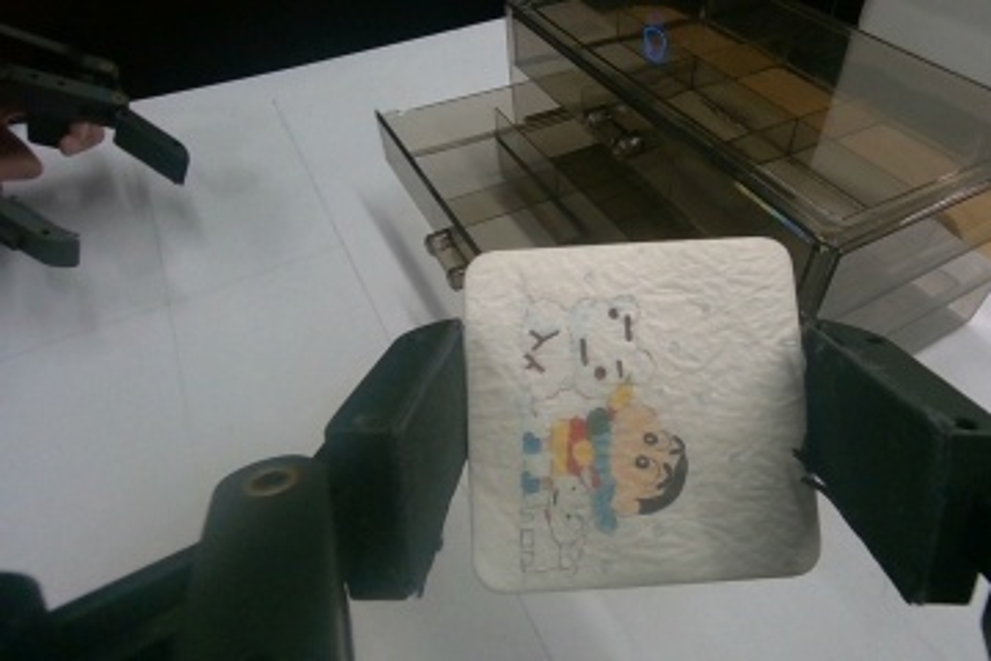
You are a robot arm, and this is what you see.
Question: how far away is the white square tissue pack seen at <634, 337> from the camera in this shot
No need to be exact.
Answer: The depth at the white square tissue pack seen at <634, 337> is 4 inches.

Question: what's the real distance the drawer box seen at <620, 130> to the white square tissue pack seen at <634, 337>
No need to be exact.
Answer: The direct distance between the drawer box seen at <620, 130> and the white square tissue pack seen at <634, 337> works out to 7 inches.

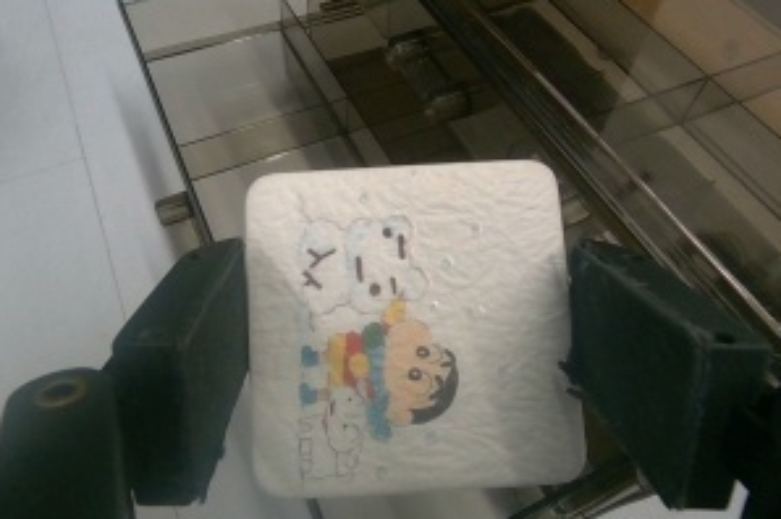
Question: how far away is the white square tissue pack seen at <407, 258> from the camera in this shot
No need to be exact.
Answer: The depth at the white square tissue pack seen at <407, 258> is 3 inches.

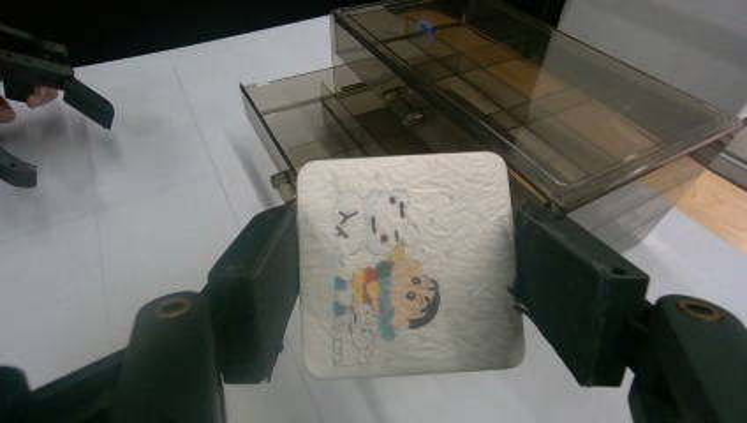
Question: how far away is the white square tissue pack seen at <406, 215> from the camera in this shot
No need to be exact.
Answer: The depth at the white square tissue pack seen at <406, 215> is 4 inches.

